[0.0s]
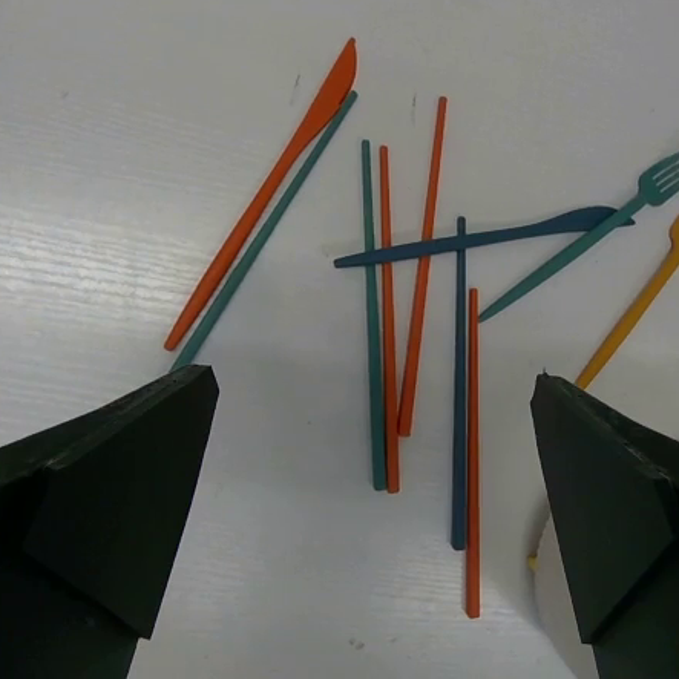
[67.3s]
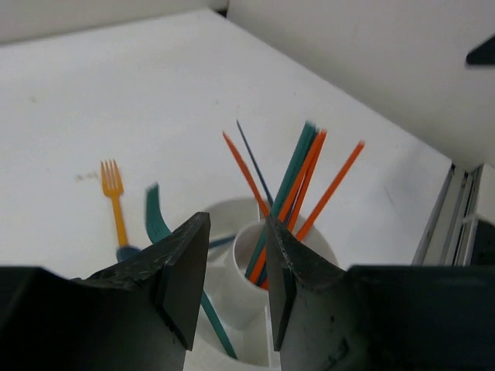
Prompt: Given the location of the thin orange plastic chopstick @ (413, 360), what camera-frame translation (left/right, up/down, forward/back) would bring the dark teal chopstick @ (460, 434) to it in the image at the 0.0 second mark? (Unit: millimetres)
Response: 27 left, 42 up and 9 back

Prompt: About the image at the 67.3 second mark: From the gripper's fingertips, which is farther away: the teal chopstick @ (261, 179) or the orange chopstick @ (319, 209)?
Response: teal chopstick

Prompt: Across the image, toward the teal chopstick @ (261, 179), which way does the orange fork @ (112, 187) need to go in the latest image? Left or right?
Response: right

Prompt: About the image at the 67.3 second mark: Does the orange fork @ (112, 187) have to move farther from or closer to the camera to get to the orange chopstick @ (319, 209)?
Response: closer

